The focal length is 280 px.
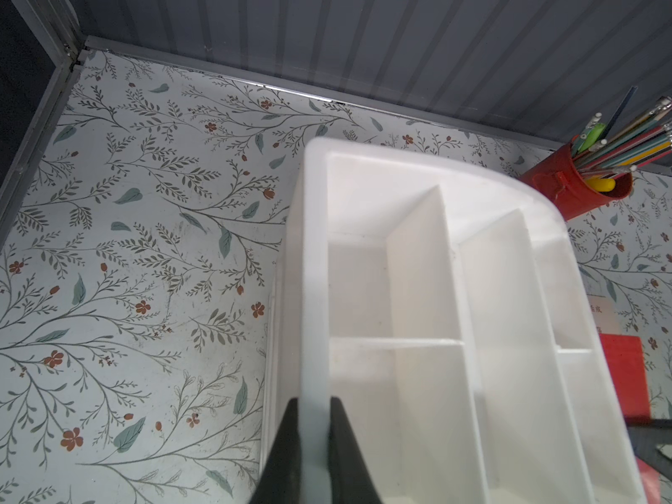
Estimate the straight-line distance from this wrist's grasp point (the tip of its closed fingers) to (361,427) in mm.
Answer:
84

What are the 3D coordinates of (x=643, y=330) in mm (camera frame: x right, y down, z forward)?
(481, 116, 489)

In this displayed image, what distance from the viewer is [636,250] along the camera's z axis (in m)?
0.543

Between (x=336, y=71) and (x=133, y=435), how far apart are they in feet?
1.766

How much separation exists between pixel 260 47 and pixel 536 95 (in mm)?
474

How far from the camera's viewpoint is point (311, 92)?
0.463 meters

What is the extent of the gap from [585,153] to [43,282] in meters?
0.648

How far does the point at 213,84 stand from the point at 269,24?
11.5 centimetres

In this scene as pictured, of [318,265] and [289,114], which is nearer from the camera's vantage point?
[318,265]

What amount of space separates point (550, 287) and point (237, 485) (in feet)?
1.049

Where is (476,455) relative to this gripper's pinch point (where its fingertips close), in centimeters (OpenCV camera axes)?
(6.8, 3.2, 3.3)

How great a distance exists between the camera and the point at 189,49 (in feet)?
1.422

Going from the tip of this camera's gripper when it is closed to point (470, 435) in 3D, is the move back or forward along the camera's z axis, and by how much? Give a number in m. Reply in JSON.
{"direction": "forward", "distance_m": 0.037}

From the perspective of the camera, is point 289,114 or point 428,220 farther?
point 289,114

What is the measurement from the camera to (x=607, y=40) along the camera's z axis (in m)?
0.436

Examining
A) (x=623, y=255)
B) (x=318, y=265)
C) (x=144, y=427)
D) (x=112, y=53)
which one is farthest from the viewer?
(x=623, y=255)

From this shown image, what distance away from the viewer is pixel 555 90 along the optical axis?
20.11 inches

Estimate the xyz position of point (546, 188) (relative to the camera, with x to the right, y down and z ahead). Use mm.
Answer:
(291, -83, 422)

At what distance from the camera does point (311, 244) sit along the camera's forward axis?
9.9 cm

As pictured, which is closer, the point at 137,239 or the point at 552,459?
the point at 552,459

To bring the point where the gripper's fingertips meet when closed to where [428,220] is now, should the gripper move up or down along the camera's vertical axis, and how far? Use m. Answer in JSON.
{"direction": "up", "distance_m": 0.066}

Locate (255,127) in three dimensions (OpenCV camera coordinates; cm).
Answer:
(-12.2, -17.5, 41.3)

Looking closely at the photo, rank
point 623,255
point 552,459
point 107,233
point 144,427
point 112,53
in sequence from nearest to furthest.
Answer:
point 552,459, point 144,427, point 107,233, point 112,53, point 623,255

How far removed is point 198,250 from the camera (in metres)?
0.336

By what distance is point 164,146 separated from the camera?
0.365 meters

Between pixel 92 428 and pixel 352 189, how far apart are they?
0.333 m

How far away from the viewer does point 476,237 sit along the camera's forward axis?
0.639 ft
